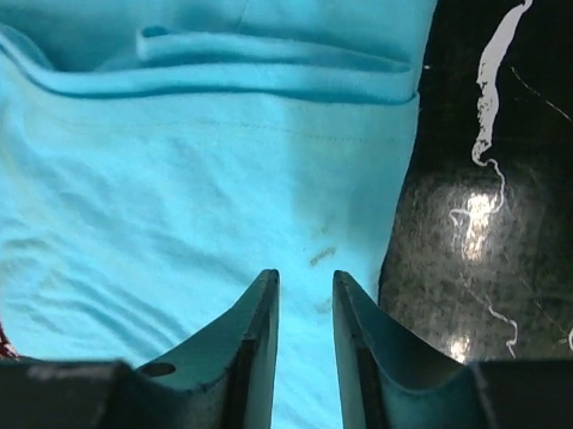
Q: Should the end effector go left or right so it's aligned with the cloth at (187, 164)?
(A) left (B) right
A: (A) left
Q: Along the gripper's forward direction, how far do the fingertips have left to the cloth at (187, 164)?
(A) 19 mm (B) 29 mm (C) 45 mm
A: (C) 45 mm
